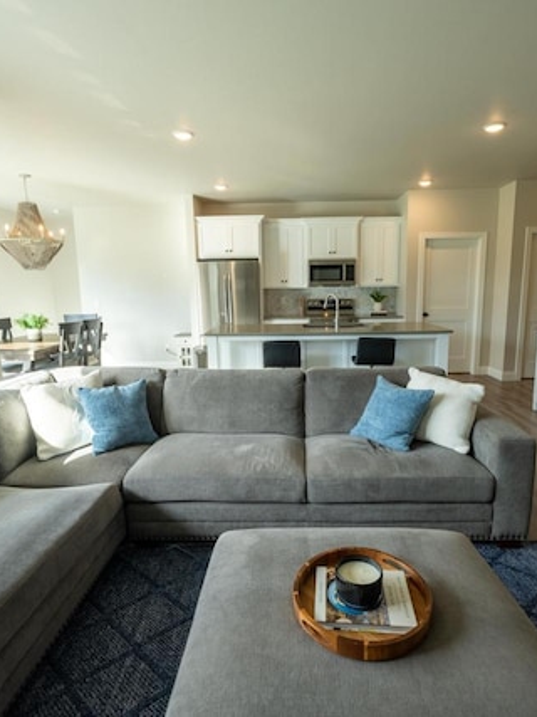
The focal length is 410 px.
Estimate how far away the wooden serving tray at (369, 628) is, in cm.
103.8
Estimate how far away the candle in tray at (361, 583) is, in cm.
112.9
